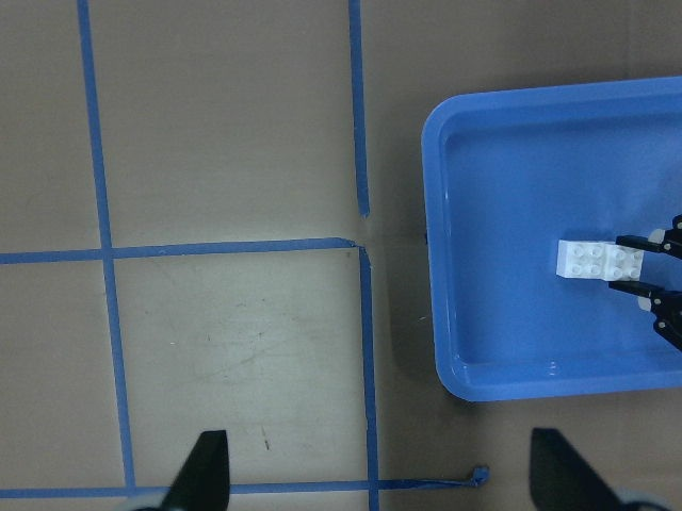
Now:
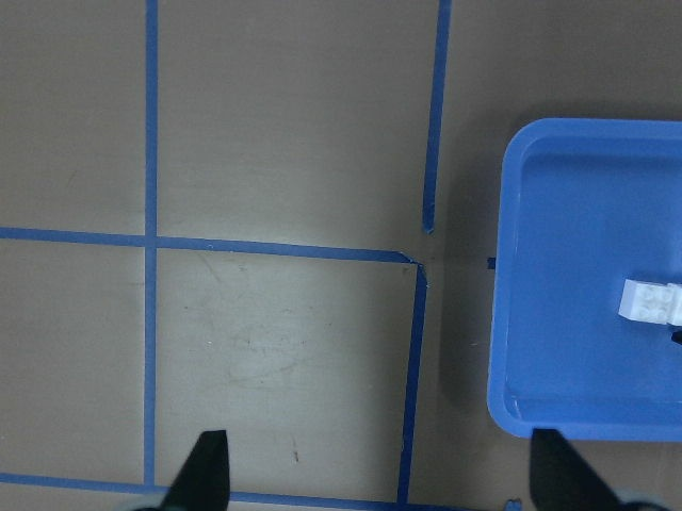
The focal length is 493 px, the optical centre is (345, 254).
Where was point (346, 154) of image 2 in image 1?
[279, 151]
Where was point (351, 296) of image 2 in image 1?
[300, 285]
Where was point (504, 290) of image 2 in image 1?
[439, 261]
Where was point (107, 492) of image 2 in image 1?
[92, 498]
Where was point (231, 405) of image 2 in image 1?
[200, 401]
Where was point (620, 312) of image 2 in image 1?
[557, 271]
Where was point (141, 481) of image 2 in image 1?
[123, 484]
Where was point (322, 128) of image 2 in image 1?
[253, 129]
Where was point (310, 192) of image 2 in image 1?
[250, 190]
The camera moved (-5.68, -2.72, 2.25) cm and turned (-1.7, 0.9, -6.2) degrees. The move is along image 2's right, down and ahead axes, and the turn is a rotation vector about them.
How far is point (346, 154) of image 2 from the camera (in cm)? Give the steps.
Match in image 1: (279, 151)
Lens distortion: small
Corrected for the turn = (279, 151) rotated by (1.7, -0.9, 6.2) degrees = (283, 128)
Disparity in x = 283 - 346 = -63 px
Pixels from centre = 283 - 345 = -62 px
Depth = (focal length * move right - pixels from centre * move ahead) / disparity = (493 * (-5.68) - (-62) * 2.25) / (-63) = (-2800.24 - (-139.5)) / (-63) = -2660.74 / (-63) = 42.2 cm
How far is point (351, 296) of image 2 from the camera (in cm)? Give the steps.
Match in image 1: (300, 285)
Lens distortion: small
Corrected for the turn = (300, 285) rotated by (1.7, -0.9, 6.2) degrees = (290, 265)
Disparity in x = 290 - 351 = -61 px
Pixels from centre = 290 - 345 = -55 px
Depth = (focal length * move right - pixels from centre * move ahead) / disparity = (493 * (-5.68) - (-55) * 2.25) / (-61) = (-2800.24 - (-123.75)) / (-61) = -2676.49 / (-61) = 43.9 cm
